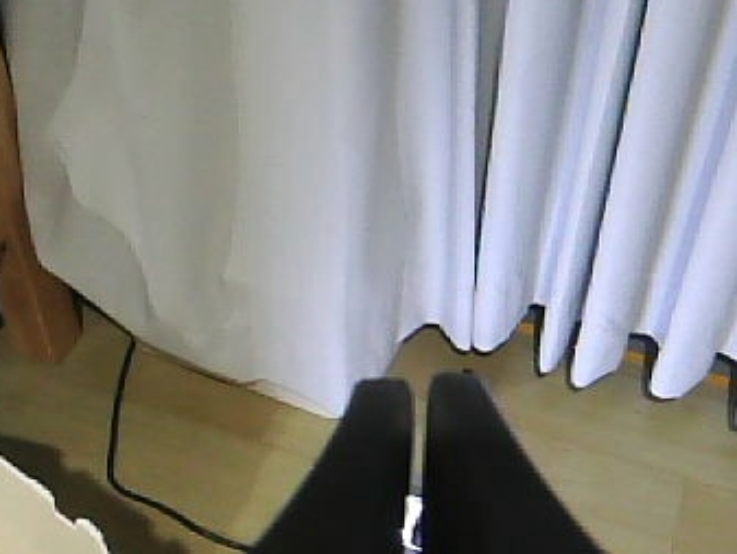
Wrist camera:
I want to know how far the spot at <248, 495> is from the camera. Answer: around 1.35 m
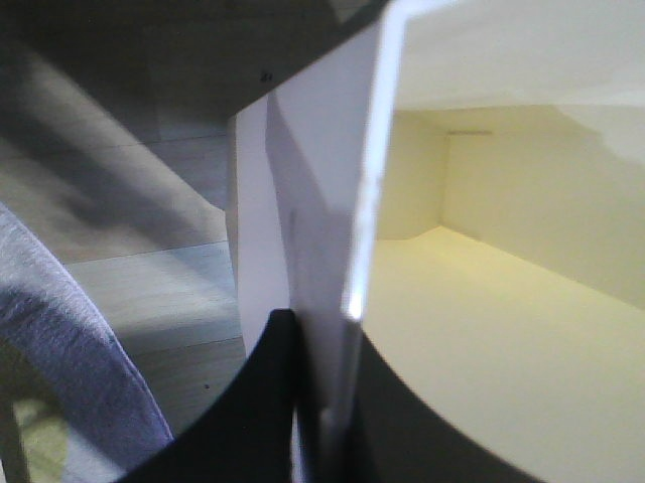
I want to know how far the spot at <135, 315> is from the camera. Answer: around 0.61 m
